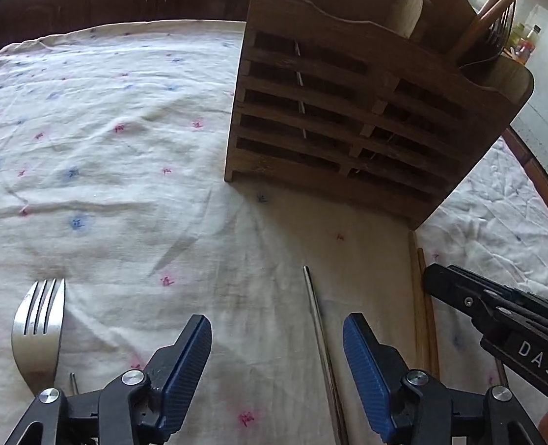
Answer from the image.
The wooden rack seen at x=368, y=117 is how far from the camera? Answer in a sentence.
The wooden rack seen at x=368, y=117 sits 0.141m from the camera.
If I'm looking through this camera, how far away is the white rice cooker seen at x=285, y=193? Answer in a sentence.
No white rice cooker in view, so I can't say.
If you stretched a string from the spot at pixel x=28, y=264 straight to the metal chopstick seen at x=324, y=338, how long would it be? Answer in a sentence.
The distance from the spot at pixel x=28, y=264 to the metal chopstick seen at x=324, y=338 is 0.160m.
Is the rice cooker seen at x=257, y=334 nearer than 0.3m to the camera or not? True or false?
I can't spot any rice cooker.
